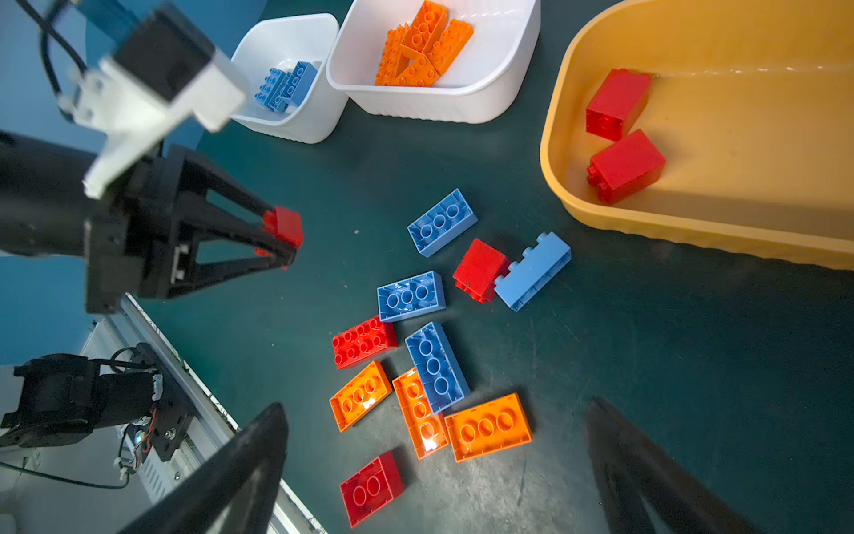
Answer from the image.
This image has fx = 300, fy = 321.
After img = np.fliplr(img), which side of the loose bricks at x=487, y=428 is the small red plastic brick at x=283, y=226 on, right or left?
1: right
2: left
1
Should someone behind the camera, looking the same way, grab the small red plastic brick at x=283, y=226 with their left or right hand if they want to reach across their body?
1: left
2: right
2
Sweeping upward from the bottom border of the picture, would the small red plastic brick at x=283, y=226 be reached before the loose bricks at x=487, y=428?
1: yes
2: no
2
